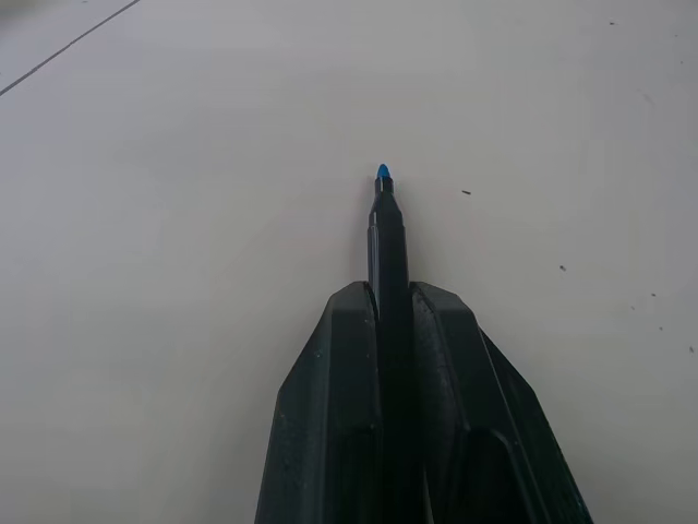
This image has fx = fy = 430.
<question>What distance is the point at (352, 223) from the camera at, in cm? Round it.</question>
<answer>11 cm</answer>
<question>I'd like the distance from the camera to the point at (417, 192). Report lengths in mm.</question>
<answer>118 mm</answer>
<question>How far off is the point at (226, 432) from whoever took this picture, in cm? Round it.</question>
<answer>8 cm</answer>
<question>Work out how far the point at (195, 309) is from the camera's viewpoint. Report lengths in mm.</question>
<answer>98 mm</answer>
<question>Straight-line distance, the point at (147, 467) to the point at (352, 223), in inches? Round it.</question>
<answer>3 in</answer>
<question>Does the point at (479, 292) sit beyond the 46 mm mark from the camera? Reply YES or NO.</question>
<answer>YES</answer>
